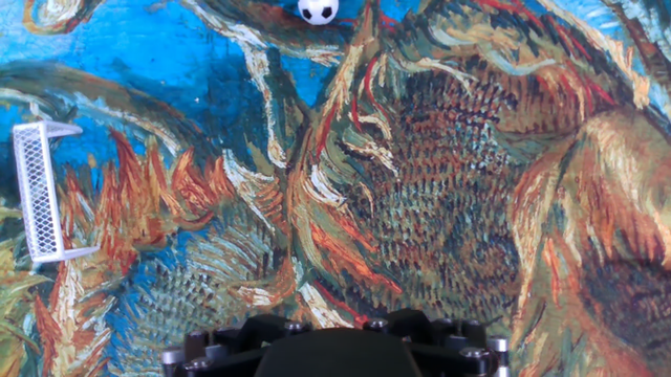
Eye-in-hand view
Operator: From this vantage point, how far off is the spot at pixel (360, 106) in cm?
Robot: The camera is separated from the spot at pixel (360, 106) by 44.7 centimeters.
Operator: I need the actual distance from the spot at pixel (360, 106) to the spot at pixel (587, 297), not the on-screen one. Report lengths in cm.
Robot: Going straight from the spot at pixel (360, 106) to the spot at pixel (587, 297) covers 28.2 centimeters.
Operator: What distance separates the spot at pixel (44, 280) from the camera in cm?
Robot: The range from the camera to the spot at pixel (44, 280) is 44.7 centimeters.
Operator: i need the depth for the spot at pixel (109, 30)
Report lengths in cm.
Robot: The photo places the spot at pixel (109, 30) at a depth of 44.1 centimeters.
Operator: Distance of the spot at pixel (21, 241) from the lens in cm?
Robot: In this image, the depth of the spot at pixel (21, 241) is roughly 44.5 centimeters.
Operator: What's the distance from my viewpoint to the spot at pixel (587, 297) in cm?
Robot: The camera's distance to the spot at pixel (587, 297) comes out to 45.2 centimeters.
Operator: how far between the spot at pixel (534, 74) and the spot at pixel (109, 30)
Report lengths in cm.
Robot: Between the spot at pixel (534, 74) and the spot at pixel (109, 30), the distance is 39.8 centimeters.
